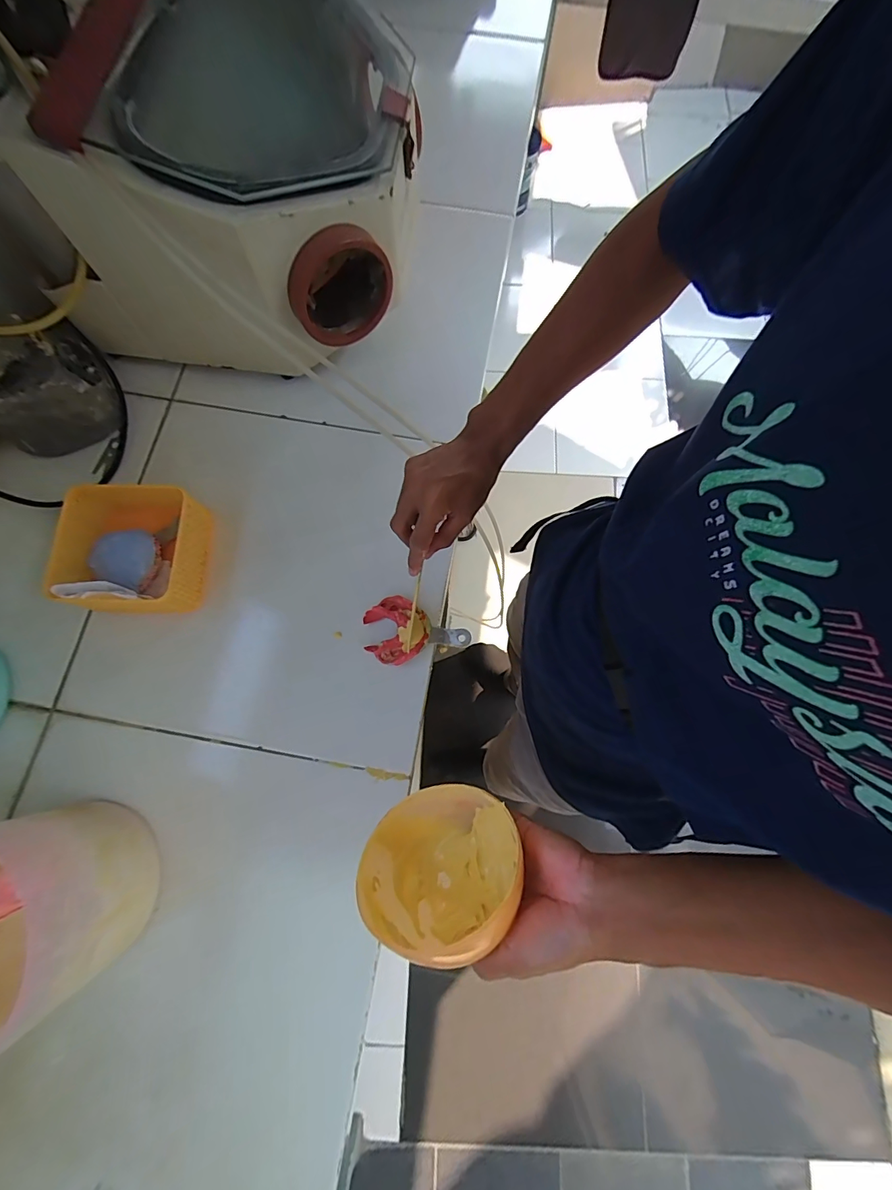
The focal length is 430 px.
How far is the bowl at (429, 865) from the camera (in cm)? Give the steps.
Edges: (443, 784), (443, 970)
Actual size ≈ 14.6 cm
Size in pixels = 970 - 784 = 186 px
Depth = focal length * actual size / size in pixels = 430 * 14.6 / 186 = 33.8 cm
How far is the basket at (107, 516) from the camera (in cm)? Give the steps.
Edges: (51, 548), (211, 548)
Actual size ≈ 17.9 cm
Size in pixels = 211 - 51 = 160 px
Depth = focal length * actual size / size in pixels = 430 * 17.9 / 160 = 48.1 cm
